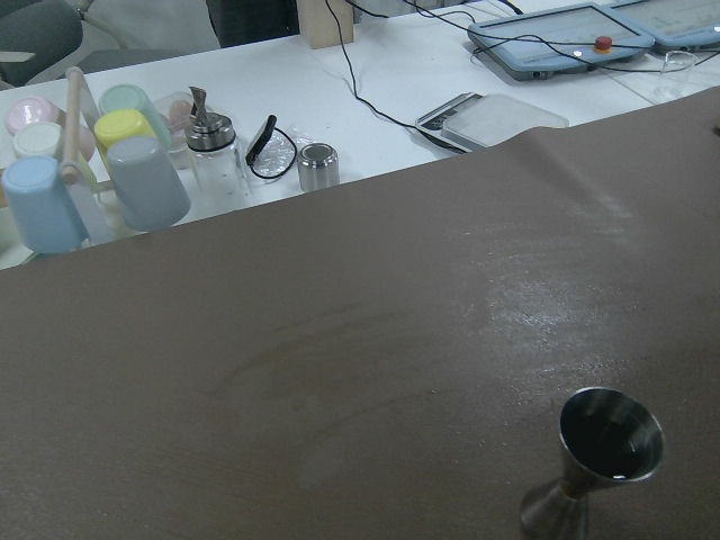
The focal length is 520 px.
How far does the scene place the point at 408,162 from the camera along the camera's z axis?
78.2cm

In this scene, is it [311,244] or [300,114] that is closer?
[311,244]

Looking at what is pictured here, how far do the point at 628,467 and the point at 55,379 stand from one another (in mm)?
408

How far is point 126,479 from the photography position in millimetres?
357

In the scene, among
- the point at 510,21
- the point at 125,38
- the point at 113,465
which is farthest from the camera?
the point at 125,38

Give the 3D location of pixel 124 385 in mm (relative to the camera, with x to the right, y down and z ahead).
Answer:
(-185, 88, 410)

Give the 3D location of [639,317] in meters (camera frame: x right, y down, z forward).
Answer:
(0.232, 0.037, 0.435)

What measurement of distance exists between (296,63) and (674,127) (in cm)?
69.2

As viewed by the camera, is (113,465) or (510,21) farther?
(510,21)

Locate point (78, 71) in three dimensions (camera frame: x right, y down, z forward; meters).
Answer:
(-0.346, -0.247, 0.639)

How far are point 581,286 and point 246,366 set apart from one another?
295 mm

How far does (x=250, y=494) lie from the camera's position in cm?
34.7

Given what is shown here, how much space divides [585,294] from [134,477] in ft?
1.258

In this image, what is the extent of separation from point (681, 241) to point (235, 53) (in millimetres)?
917

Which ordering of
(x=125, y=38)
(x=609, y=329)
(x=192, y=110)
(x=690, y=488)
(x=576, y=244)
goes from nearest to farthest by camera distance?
1. (x=690, y=488)
2. (x=609, y=329)
3. (x=576, y=244)
4. (x=192, y=110)
5. (x=125, y=38)

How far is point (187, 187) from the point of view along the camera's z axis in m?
0.619

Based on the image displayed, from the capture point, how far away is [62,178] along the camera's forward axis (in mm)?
489

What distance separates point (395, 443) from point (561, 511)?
0.113 meters

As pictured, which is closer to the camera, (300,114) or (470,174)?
(470,174)

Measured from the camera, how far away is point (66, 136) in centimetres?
53.1

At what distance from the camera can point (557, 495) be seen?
0.303 m

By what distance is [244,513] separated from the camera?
338mm

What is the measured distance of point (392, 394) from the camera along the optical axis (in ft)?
1.293
